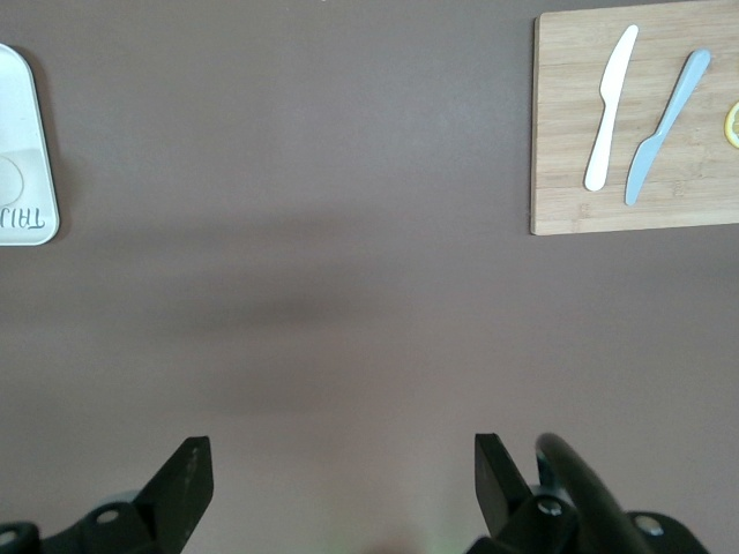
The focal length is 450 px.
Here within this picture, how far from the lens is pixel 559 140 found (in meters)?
0.500

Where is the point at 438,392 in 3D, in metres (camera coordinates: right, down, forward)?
(0.088, 0.151, 0.592)

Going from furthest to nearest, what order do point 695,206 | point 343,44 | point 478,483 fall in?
point 695,206, point 343,44, point 478,483

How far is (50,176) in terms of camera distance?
1.689ft

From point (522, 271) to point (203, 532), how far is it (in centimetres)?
58.2

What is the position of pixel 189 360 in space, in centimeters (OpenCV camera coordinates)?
(-23.7, 10.6, 57.8)

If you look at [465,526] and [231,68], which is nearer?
[231,68]

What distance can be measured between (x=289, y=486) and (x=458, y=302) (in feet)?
1.156

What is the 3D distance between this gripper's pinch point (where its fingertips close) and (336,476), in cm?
50.9

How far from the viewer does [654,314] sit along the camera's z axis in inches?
22.30

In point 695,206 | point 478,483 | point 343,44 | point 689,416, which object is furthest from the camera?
point 689,416

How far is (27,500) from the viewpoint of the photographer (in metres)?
0.631

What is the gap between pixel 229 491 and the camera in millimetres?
628

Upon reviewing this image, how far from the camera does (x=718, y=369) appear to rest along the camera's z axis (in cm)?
58.6

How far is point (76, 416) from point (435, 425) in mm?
485

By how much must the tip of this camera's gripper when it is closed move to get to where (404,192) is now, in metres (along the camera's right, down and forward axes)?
(0.049, -0.162, 0.363)

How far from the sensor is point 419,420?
60.2cm

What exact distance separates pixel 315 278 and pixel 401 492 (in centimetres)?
33.2

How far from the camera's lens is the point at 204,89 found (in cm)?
49.7

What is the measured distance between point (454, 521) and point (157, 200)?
593 mm

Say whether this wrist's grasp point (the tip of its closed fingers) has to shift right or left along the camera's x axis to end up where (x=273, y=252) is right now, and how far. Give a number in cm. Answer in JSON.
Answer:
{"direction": "left", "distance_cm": 11.0}

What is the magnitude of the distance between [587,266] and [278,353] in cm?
40.3

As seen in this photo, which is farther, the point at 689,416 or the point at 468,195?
the point at 689,416

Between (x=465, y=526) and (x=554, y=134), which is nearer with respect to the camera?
(x=554, y=134)

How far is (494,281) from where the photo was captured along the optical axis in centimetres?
55.5

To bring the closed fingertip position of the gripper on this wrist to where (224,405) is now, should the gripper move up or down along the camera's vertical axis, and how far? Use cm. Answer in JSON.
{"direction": "down", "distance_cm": 11.0}

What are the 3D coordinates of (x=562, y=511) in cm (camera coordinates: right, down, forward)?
(4.3, 5.3, 10.0)
